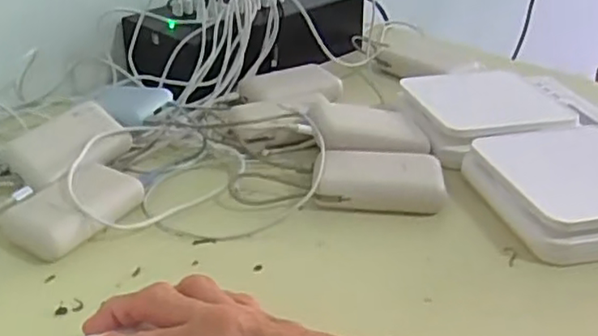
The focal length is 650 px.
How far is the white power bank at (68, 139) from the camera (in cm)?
57.1
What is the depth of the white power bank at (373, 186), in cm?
53.1
